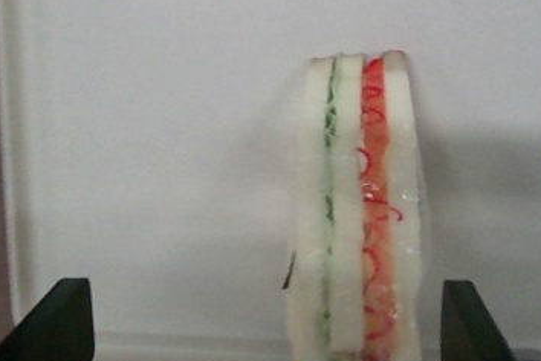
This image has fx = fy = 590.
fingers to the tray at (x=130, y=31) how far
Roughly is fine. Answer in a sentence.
The Euclidean distance from the gripper fingertips to the tray is 18 cm.

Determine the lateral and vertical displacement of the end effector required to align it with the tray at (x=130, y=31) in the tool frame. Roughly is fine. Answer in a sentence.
Aligning the claw with the tray at (x=130, y=31) in the end effector's frame takes 8 cm left and 6 cm up.

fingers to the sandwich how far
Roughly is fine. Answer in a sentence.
The Euclidean distance from the gripper fingertips to the sandwich is 6 cm.

